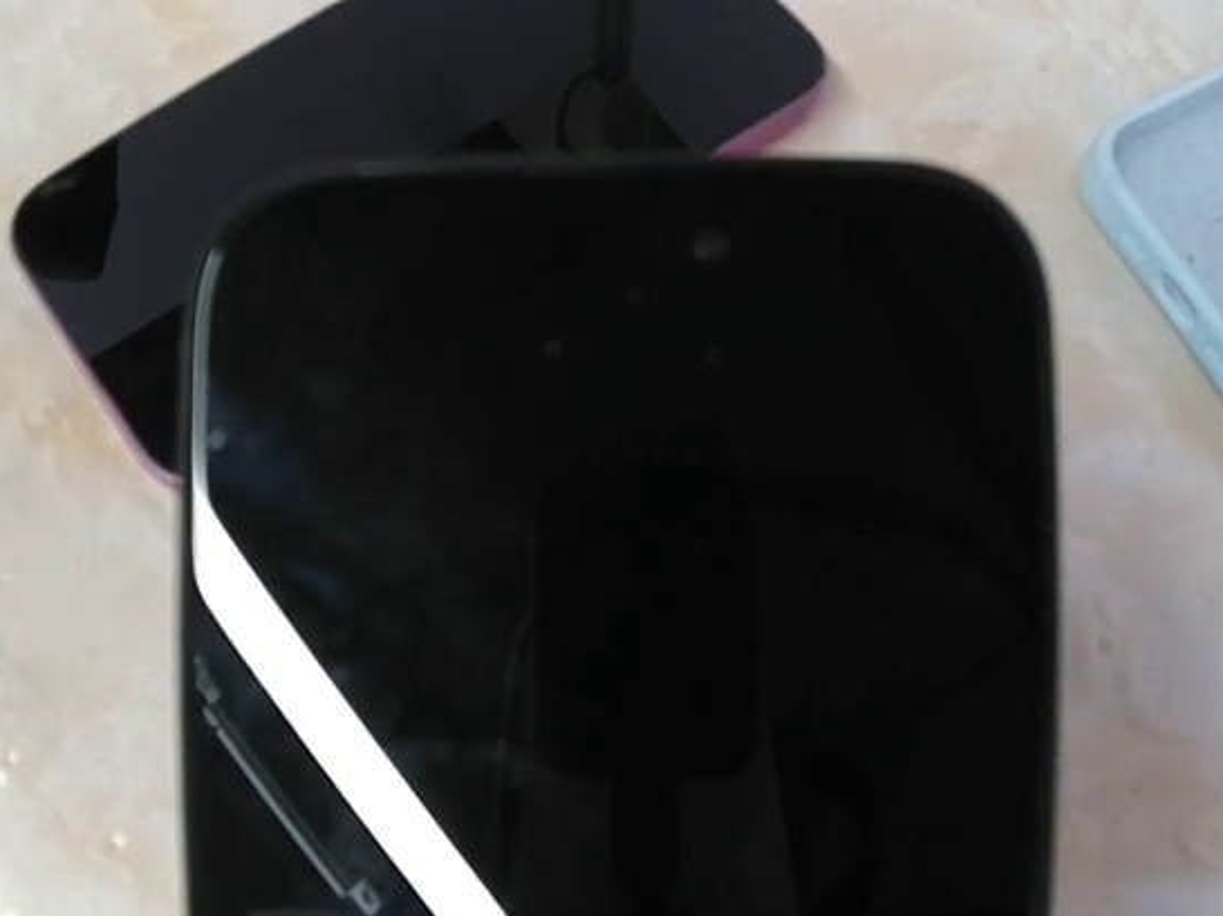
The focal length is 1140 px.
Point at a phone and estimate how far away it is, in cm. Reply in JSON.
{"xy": [621, 558], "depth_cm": 8.8}
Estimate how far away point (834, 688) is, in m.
0.087
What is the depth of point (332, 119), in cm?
19.7
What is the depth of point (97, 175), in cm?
19.1
